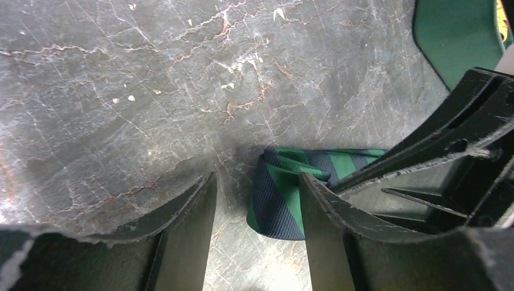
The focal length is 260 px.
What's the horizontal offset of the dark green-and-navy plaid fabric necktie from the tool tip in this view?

right 0.9 cm

